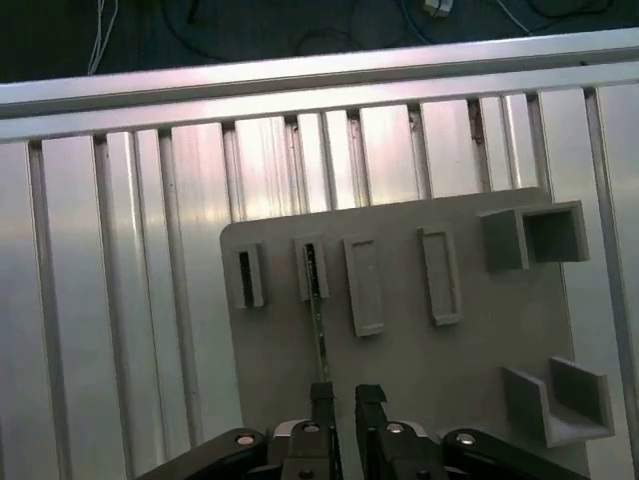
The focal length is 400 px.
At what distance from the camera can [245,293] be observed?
21.9 cm

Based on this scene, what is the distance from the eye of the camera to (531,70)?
259 mm

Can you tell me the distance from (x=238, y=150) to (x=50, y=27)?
1.191m

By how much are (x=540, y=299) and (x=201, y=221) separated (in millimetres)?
218

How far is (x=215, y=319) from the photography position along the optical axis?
243mm

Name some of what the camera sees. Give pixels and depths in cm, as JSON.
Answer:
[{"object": "slotted aluminium table", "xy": [121, 301], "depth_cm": 24.2}, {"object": "grey holder plate", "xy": [439, 380], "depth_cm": 24.0}]

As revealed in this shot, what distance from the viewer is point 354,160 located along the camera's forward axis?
253 millimetres

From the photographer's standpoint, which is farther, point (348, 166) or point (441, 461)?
point (348, 166)

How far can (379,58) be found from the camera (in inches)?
10.00

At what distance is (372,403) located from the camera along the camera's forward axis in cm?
13.7

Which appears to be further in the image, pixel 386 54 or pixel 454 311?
pixel 386 54

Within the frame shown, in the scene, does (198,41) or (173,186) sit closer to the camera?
(173,186)

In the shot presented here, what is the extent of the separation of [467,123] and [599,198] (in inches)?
4.00

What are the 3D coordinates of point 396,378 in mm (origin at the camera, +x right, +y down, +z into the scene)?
(48, 80, 239)

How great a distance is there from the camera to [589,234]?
0.839ft

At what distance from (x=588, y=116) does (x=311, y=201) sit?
19.5cm

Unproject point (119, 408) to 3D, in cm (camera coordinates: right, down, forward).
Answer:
(-12.0, 9.9, 23.8)

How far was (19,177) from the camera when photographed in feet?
0.793
